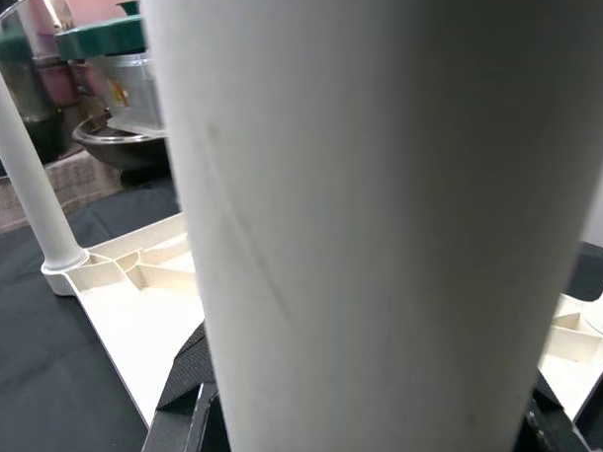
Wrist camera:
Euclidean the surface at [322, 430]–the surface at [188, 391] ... 25 mm
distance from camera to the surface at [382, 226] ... 49 mm
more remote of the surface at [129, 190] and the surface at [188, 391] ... the surface at [129, 190]
